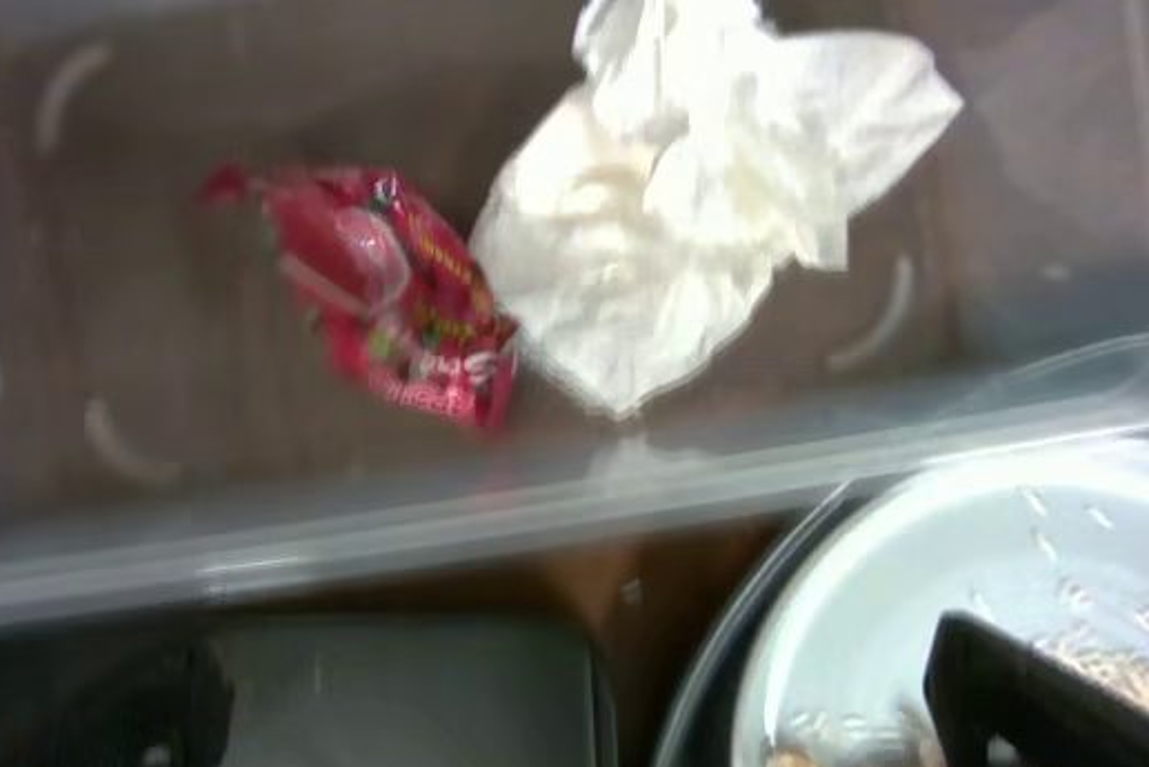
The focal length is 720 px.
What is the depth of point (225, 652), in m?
0.246
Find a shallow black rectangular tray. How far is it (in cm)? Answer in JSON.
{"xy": [405, 701], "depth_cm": 24.0}
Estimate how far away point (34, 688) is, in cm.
25.5
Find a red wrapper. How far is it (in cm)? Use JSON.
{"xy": [394, 290], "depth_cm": 21.6}
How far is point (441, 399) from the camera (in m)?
0.221
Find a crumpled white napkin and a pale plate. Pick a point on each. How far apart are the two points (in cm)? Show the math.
Crumpled white napkin: at (705, 190), depth ≈ 19.7 cm
Pale plate: at (983, 581), depth ≈ 21.3 cm
Gap in the image plane ≈ 14.0 cm
Depth gap = 21.3 − 19.7 = 1.6 cm
Total distance = √(gap in the image plane² + depth gap²) = √(14.0² + 1.6²) = 14.1 cm
